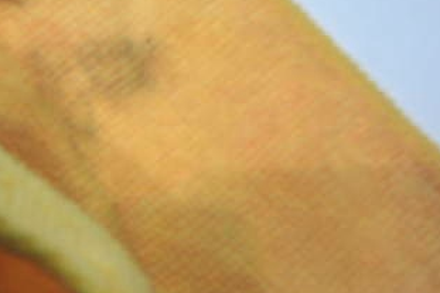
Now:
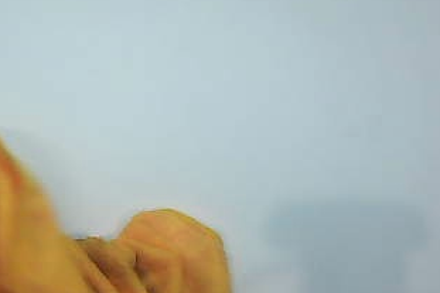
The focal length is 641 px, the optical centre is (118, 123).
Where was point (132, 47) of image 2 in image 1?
out of view
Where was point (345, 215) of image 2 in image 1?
out of view
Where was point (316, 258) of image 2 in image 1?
out of view
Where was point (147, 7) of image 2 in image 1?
out of view
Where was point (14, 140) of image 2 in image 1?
out of view
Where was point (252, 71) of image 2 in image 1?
out of view
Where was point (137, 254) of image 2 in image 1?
out of view
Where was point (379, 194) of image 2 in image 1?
out of view
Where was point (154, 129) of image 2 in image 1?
out of view
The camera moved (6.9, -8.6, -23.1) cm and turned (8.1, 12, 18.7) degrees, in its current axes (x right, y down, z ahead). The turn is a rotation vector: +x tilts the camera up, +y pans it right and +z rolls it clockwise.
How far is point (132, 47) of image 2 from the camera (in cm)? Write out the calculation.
Match in image 1: out of view, so can't triangulate
Estimated depth ≈ 43.8 cm
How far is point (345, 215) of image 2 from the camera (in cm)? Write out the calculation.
Match in image 1: out of view, so can't triangulate
Estimated depth ≈ 42.1 cm
